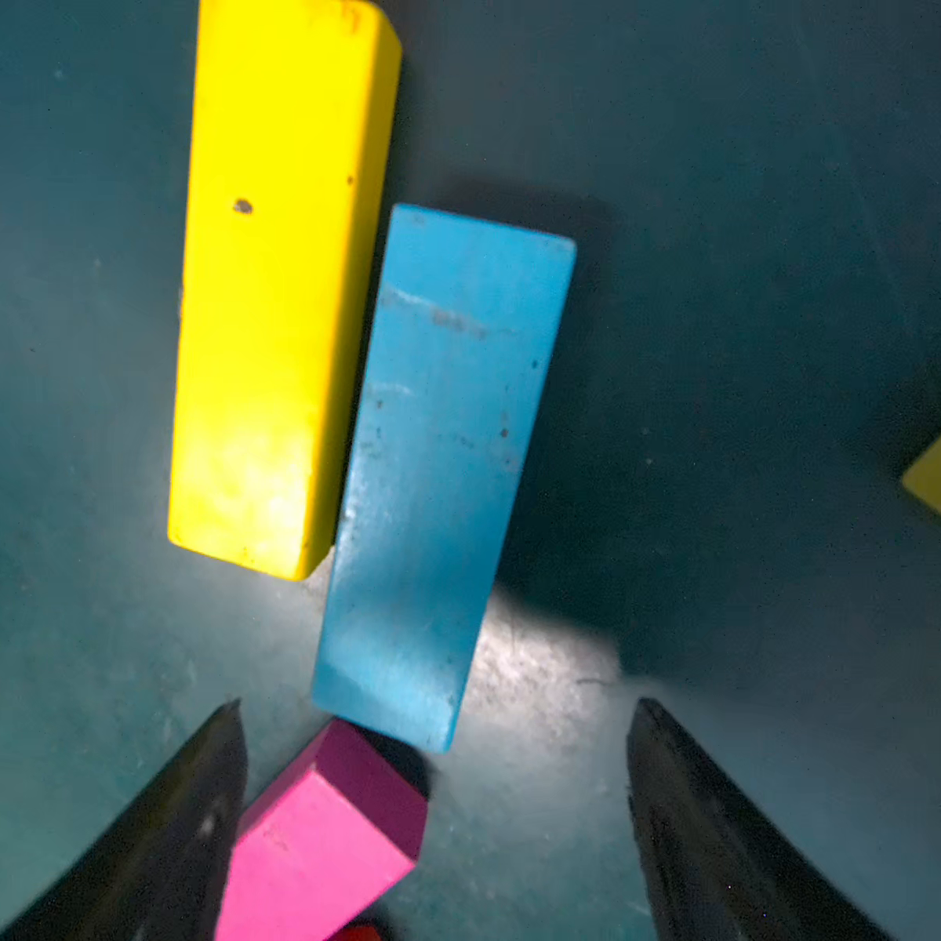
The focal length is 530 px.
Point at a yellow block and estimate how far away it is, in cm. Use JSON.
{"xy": [296, 63], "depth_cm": 8.1}
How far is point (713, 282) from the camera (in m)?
0.090
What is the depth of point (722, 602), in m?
0.100
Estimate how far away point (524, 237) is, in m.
0.079
